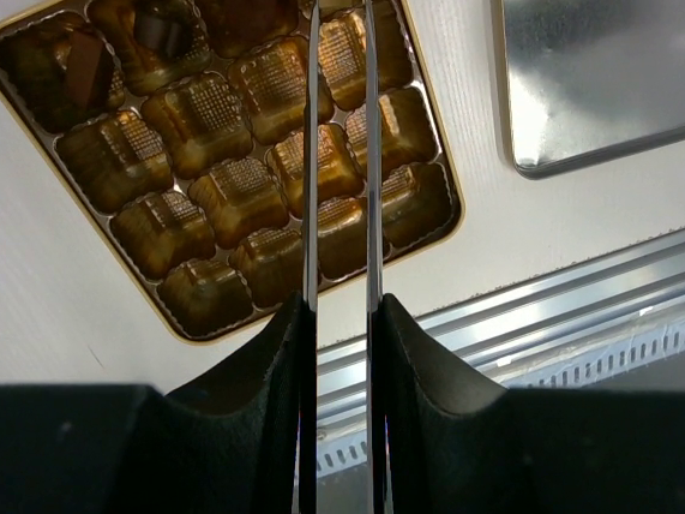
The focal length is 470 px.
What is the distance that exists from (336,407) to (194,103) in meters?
0.26

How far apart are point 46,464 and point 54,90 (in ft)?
0.76

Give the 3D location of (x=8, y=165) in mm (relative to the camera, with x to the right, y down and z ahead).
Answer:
(-188, -52, 266)

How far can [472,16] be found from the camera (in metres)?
0.27

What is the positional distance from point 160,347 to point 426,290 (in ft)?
0.64

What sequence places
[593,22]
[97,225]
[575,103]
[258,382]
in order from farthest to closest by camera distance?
[575,103] → [593,22] → [97,225] → [258,382]

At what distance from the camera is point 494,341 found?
15.14 inches

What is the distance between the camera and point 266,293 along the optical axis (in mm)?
274

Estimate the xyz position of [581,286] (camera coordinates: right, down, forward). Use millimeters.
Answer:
(193, 24, 375)

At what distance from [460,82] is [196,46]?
0.16 meters

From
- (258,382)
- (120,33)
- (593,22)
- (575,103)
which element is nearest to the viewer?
(258,382)

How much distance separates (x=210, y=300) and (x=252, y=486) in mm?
236

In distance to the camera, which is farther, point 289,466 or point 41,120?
point 41,120

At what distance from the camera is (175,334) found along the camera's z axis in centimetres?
26.7

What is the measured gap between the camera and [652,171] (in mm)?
338

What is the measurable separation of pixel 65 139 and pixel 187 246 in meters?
0.08

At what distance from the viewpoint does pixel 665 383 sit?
439 millimetres

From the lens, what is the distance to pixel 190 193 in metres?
0.24

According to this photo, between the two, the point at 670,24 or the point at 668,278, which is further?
the point at 668,278

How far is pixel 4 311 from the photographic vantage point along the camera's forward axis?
0.996 ft

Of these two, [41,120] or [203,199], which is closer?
[41,120]

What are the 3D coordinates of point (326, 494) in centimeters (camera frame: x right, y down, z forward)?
(-1.4, 21.4, 42.8)

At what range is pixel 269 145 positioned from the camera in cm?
24.7
